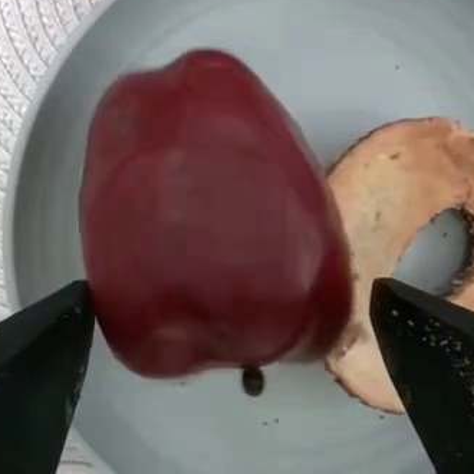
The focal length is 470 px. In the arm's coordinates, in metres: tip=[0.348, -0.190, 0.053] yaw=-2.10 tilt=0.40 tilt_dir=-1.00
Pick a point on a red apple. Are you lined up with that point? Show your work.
Red apple: pixel (217, 256)
Spot straight below the gripper: (234, 300)
Error right in the image ≈ -0.006 m
Error up in the image ≈ 0.012 m
Image right, in the arm's axes = (cos(yaw), sin(yaw)) = (cos(-2.10), sin(-2.10)) = (-0.505, -0.863)
Image up, in the arm's axes = (-sin(yaw), cos(yaw)) = (0.863, -0.505)
Move = error right * image right + error up * image up = -0.006 * (-0.505, -0.863) + 0.012 * (0.863, -0.505) = (0.013, -0.001) m
Goal = tip + move = (0.348, -0.190) + (0.013, -0.001) = (0.361, -0.191) m
Length of the move = sqrt(0.013^2 + (-0.001)^2) = 0.013 m
Lined up (within 0.02 m)? 0.013 < 0.02, so yes
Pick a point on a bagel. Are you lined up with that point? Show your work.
Bagel: pixel (424, 167)
Spot straight below the gripper: (234, 300)
Error right in the image ≈ 0.073 m
Error up in the image ≈ 0.037 m
Image right, in the arm's axes = (cos(yaw), sin(yaw)) = (cos(-2.10), sin(-2.10)) = (-0.505, -0.863)
Image up, in the arm's axes = (-sin(yaw), cos(yaw)) = (0.863, -0.505)
Move = error right * image right + error up * image up = 0.073 * (-0.505, -0.863) + 0.037 * (0.863, -0.505) = (-0.005, -0.082) m
Goal = tip + move = (0.348, -0.190) + (-0.005, -0.082) = (0.343, -0.272) m
Length of the move = sqrt((-0.005)^2 + (-0.082)^2) = 0.082 m
Lined up (within 0.02 m)? 0.082 >= 0.02, so no
